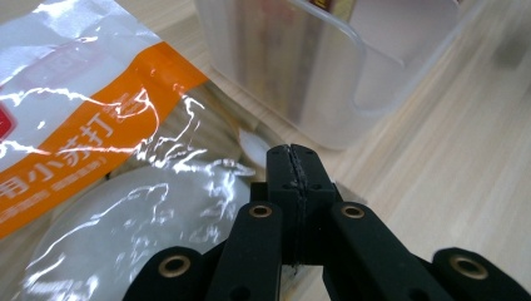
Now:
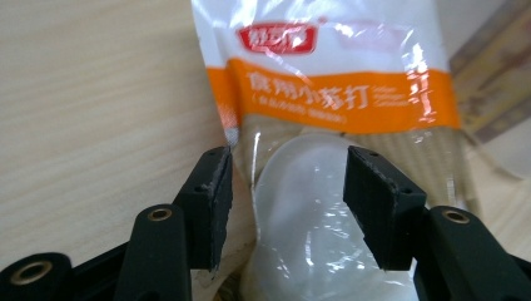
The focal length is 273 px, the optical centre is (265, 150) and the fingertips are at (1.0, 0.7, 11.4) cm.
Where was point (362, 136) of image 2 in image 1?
[130, 158]
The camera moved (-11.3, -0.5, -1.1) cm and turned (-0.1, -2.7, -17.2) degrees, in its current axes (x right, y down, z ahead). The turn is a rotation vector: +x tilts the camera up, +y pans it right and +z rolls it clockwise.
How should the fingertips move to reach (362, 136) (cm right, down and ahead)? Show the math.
Match in image 1: (130, 158)
Lens distortion: small
With the camera's turn undone = (130, 158) rotated by (0.1, 2.7, 17.2) degrees = (149, 120)
Parallax in x = 149 − 362 = -213 px
Pixels from centre = 149 − 265 = -116 px
Depth = (focal length × move right − pixels from centre × move ahead) / parallax = (273 × (-11.3) − (-116) × (-1.1)) / (-213) = (-3084.9 − 127.6) / (-213) = -3212.5 / (-213) = 15.1 cm
Right of the camera = (x − centre x) × depth / focal length = (362 − 265) × 15.1 / 273 = 5.4 cm
Down from the camera = (y − centre y) × depth / focal length = (136 − 150) × 15.1 / 273 = -0.8 cm
Offset = (right, down, depth) − fingertips = (5.4, -0.8, 15.1) − (1.0, 0.7, 11.4) = (4.4, -1.5, 3.7) cm
Between the fingers? no
